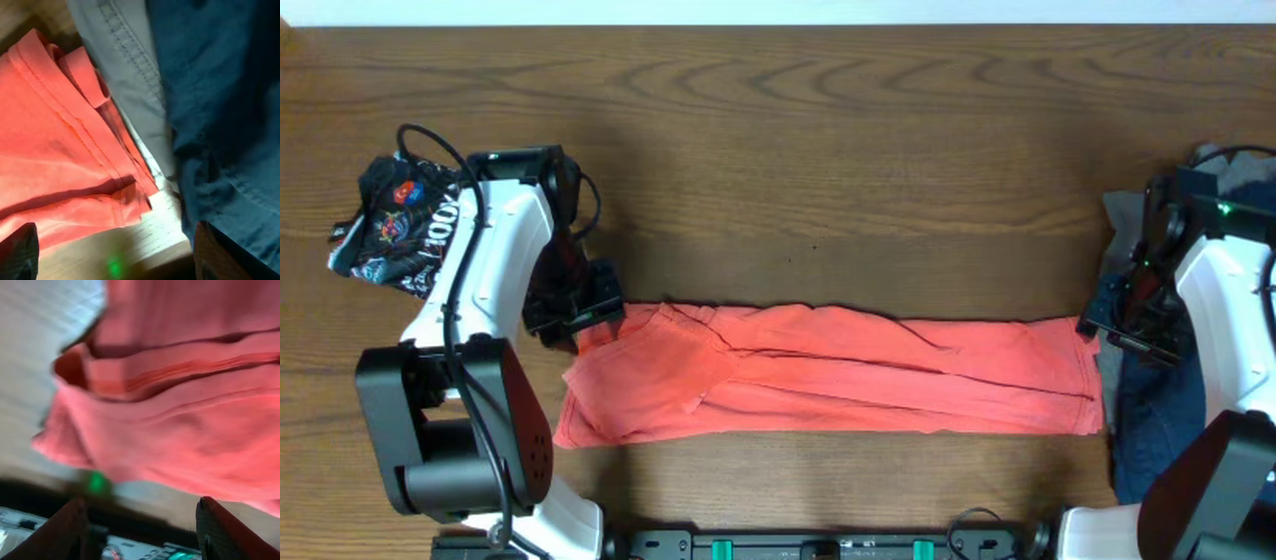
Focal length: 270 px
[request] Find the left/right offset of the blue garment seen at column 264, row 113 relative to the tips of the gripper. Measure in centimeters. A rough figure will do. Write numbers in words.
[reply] right: eight centimetres
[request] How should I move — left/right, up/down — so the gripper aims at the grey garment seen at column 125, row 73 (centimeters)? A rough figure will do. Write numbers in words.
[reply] right: one centimetre, up: five centimetres
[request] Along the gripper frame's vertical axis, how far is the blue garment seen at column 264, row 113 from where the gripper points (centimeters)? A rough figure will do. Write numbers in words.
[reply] up: three centimetres
